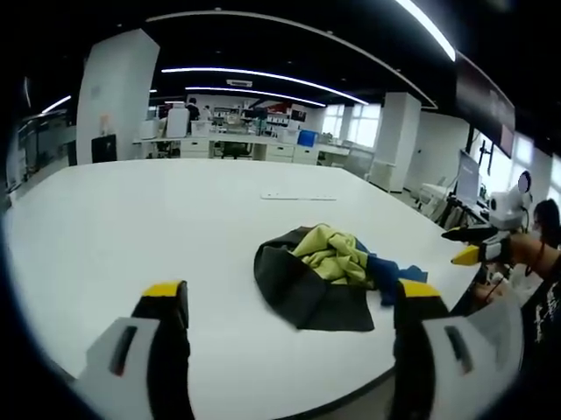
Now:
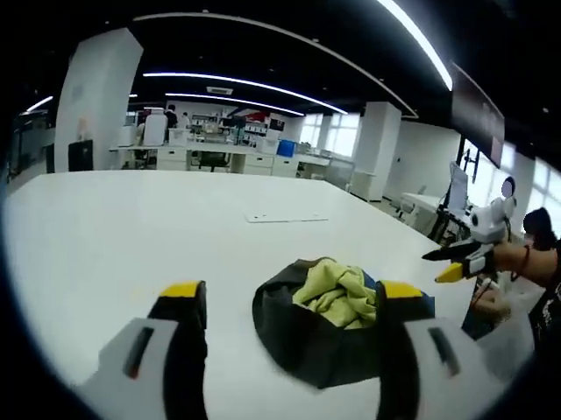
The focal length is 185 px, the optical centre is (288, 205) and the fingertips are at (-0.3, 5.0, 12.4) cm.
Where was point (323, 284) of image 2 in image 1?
[316, 244]
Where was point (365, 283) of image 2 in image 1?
[356, 247]
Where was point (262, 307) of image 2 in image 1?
[262, 256]
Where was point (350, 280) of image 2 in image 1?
[338, 240]
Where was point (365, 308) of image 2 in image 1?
[349, 265]
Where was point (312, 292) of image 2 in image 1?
[305, 249]
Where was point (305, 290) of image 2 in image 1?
[299, 247]
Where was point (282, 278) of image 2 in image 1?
[284, 239]
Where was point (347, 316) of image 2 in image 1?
[334, 272]
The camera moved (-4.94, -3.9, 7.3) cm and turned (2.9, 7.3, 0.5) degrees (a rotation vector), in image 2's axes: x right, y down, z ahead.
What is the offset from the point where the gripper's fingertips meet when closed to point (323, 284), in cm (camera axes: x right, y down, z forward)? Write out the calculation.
Match in image 1: (316, 244)
Lens distortion: too large to triangulate
Estimated depth ≈ 28.5 cm
Right of the camera ≈ 5.8 cm
Down from the camera ≈ 13.3 cm
From the fingertips = (right, down, depth) − fingertips = (5.8, 13.3, 28.5) − (-0.3, 5.0, 12.4) = (6.1, 8.3, 16.1) cm
Between the fingers? no
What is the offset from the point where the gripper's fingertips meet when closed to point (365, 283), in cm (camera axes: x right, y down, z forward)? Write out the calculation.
Match in image 1: (356, 247)
Lens distortion: too large to triangulate
Estimated depth ≈ 31.2 cm
Right of the camera ≈ 14.9 cm
Down from the camera ≈ 15.2 cm
From the fingertips = (right, down, depth) − fingertips = (14.9, 15.2, 31.2) − (-0.3, 5.0, 12.4) = (15.2, 10.2, 18.8) cm
Between the fingers? no
